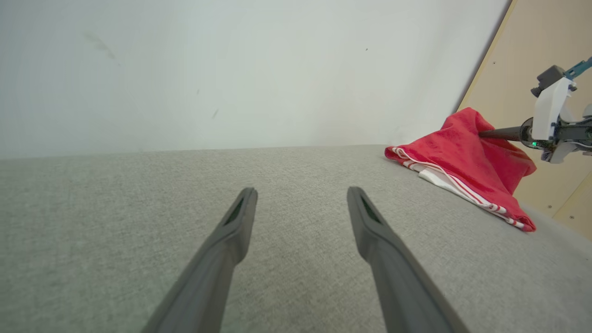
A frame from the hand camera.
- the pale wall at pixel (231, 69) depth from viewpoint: 39.6cm
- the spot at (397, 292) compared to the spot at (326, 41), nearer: the spot at (397, 292)
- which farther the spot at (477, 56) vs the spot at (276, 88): the spot at (477, 56)
